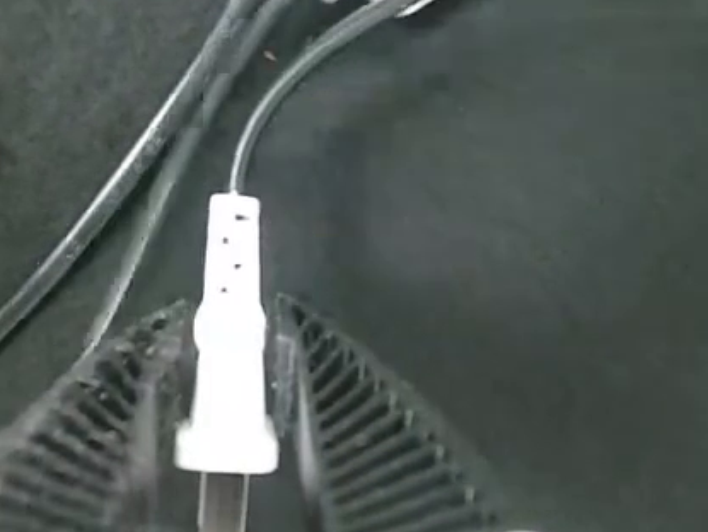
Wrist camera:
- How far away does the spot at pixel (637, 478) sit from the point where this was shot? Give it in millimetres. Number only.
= 184
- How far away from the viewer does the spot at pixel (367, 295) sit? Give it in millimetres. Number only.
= 162
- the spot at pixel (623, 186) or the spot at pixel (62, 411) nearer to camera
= spot at pixel (62, 411)
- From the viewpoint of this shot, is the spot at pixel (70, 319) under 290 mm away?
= yes
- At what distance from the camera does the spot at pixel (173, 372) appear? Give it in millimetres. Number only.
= 111
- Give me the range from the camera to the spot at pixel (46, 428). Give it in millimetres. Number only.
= 94
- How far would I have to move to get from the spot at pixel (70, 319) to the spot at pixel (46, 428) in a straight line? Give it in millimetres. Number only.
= 60
